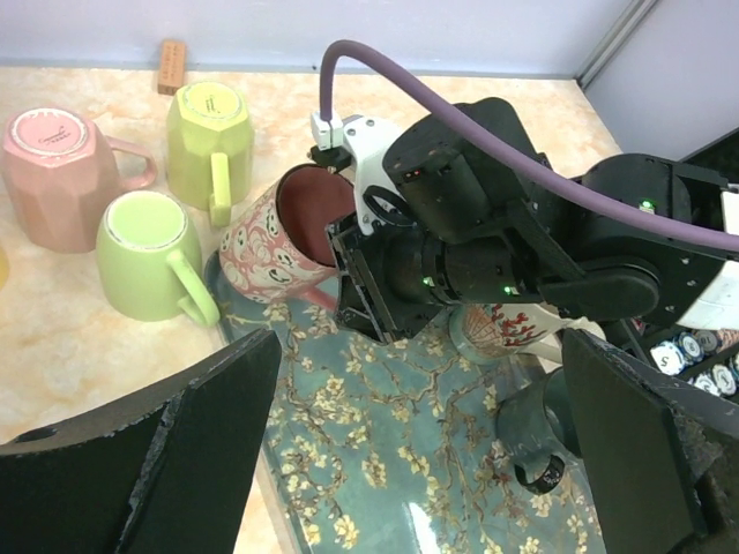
- Looking down the gripper's axis, how far ahead of the tips is the pink mug at (59, 167)?
- 0.221 meters
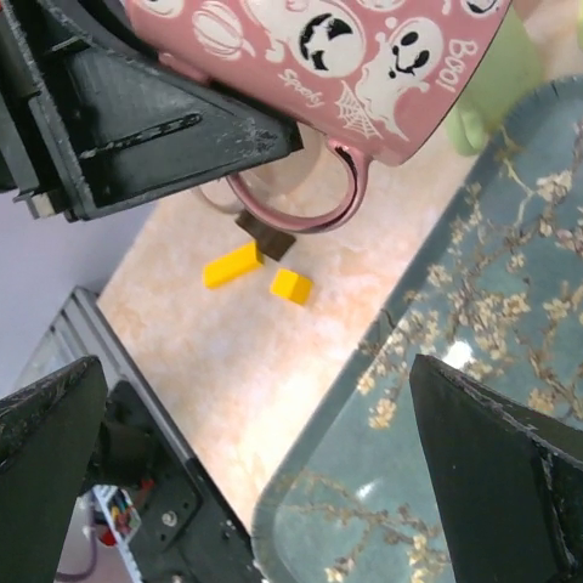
- Looking down the gripper's axis, how far ahead of the tips is the pale green mug at (508, 75)?
- 0.291 meters
